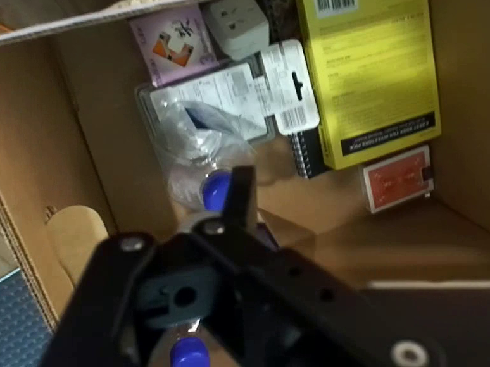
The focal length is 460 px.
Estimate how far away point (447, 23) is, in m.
0.483
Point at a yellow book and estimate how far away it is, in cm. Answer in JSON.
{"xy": [363, 10], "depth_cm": 48.2}
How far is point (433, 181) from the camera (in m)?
0.602
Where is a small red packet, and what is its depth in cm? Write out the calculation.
Pixel: (397, 178)
Endpoints: (366, 190), (430, 167)
Apparent size = sqrt((430 - 366)^2 + (190 - 167)^2) = 68 px
Physical size: about 9.0 cm
Distance = focal length * physical size / apparent size = 460 * 9.0 / 68 = 60.9 cm
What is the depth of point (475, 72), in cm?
46.0
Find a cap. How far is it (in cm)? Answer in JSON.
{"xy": [217, 181], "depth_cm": 31.5}
